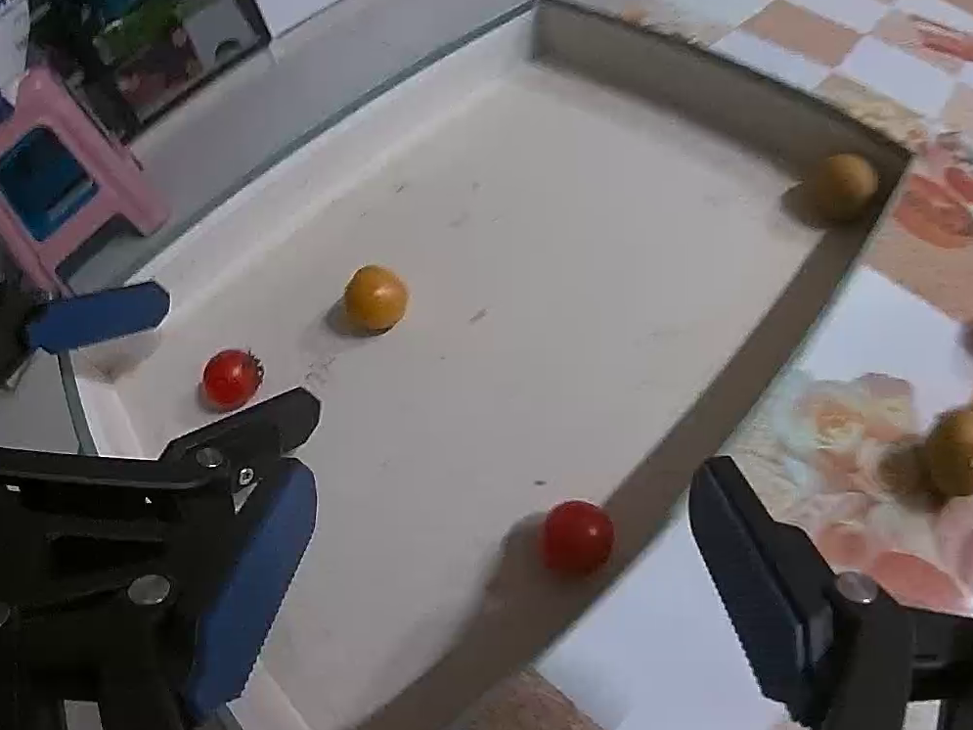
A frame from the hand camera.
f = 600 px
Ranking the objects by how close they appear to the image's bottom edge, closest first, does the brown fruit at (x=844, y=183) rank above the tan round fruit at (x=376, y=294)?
No.
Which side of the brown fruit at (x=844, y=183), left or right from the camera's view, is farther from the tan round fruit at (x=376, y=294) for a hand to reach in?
Right.
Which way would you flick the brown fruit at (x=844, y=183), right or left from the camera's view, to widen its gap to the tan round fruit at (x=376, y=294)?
Right.
